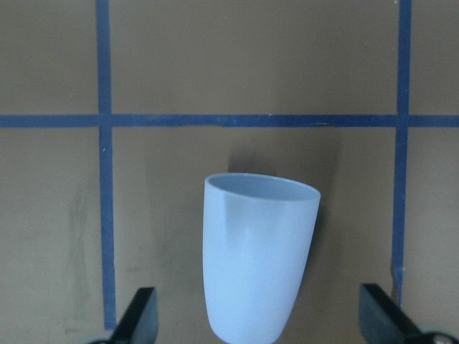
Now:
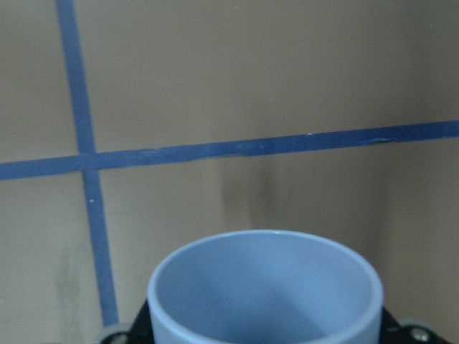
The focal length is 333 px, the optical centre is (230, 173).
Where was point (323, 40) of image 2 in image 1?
[284, 47]
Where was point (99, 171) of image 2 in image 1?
[112, 128]
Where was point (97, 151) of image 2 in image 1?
[112, 113]
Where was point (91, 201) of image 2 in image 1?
[103, 149]
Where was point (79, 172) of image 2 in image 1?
[97, 127]
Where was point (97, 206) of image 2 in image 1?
[108, 153]
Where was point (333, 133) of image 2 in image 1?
[287, 115]
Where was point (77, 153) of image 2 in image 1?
[97, 113]
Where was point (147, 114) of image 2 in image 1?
[152, 89]
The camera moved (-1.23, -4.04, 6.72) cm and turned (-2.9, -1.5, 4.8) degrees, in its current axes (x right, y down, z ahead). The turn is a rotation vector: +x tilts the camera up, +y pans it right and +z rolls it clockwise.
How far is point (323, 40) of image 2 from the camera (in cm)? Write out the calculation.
In image 1: (284, 47)
Lens distortion: small
Corrected for the turn = (284, 47) rotated by (2.9, 1.5, -4.8) degrees = (282, 22)
Shift in x = 282 - 323 = -41 px
Pixels from centre = 282 - 230 = 52 px
Depth = (focal length * move right - pixels from centre * move ahead) / shift = (333 * (-1.23) - 52 * 6.72) / (-41) = (-409.59 - 349.44) / (-41) = -759.03 / (-41) = 18.5 cm
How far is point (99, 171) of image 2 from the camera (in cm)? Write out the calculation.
In image 1: (112, 128)
Lens distortion: small
Corrected for the turn = (112, 128) rotated by (2.9, 1.5, -4.8) degrees = (117, 121)
Shift in y = 121 - 171 = -50 px
Pixels from centre = 121 - 173 = -52 px
Depth = (focal length * move down - pixels from centre * move ahead) / shift = (333 * (-4.04) - (-52) * 6.72) / (-50) = (-1345.32 - (-349.44)) / (-50) = -995.88 / (-50) = 19.9 cm
